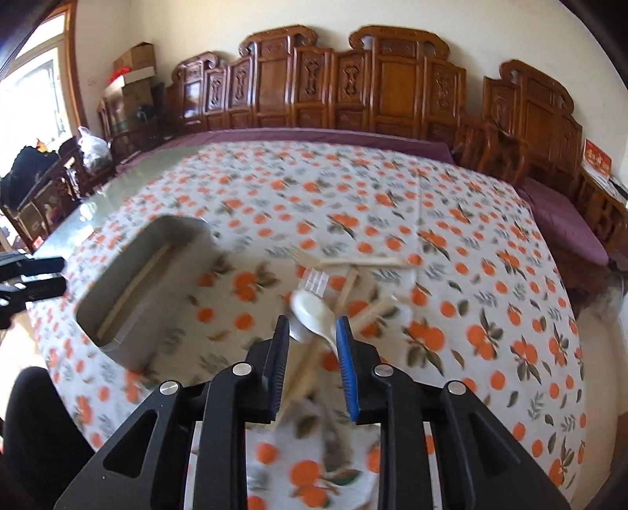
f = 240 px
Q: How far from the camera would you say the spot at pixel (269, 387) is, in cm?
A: Close to 7.0 centimetres.
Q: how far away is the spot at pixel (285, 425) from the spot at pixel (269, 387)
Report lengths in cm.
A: 13.9 centimetres or so.
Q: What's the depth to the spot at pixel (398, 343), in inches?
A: It's 8.7 inches away.
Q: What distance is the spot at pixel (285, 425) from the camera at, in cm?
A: 17.1 centimetres or so.
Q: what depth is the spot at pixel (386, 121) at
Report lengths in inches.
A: About 40.8 inches.
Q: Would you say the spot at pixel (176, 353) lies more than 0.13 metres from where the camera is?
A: yes
